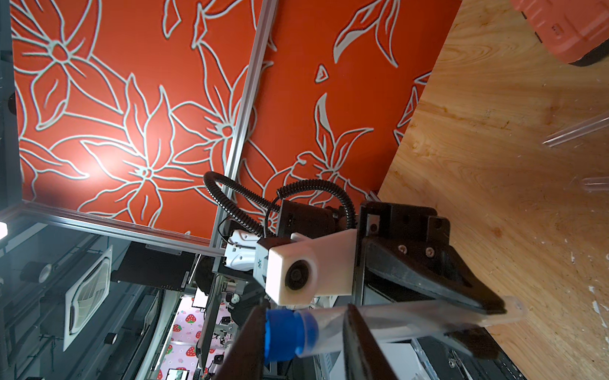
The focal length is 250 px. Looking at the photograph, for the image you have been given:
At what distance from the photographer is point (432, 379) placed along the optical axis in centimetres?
42.2

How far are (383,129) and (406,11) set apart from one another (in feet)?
0.892

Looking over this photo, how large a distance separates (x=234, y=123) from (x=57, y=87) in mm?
414

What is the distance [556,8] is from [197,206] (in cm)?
80.6

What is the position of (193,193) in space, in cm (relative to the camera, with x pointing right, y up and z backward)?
(-31.6, -0.7, -71.7)

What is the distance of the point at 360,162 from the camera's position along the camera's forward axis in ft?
2.399

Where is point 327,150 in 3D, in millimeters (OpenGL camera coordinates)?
(66, 108, -708)

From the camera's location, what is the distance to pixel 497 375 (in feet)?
1.100

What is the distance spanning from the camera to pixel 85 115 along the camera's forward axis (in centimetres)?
61.3

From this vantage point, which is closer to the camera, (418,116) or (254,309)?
(254,309)

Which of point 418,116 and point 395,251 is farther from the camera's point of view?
point 418,116

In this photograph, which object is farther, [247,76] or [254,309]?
[247,76]

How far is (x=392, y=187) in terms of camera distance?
2.180 ft

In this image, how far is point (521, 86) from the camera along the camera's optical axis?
383 millimetres

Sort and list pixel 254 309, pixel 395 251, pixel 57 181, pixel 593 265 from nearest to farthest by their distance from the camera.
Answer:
1. pixel 254 309
2. pixel 395 251
3. pixel 593 265
4. pixel 57 181

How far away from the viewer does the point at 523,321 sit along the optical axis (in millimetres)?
318

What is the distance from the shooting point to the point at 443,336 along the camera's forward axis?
5.34 inches

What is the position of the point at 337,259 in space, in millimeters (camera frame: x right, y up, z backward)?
(25, -48, -192)

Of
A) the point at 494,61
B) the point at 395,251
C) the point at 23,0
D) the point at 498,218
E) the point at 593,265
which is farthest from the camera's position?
the point at 23,0

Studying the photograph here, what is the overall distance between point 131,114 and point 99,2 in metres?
0.228

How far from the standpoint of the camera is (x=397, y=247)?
0.575 ft

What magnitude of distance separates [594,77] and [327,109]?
0.477 m

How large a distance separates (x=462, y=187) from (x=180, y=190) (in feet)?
2.259
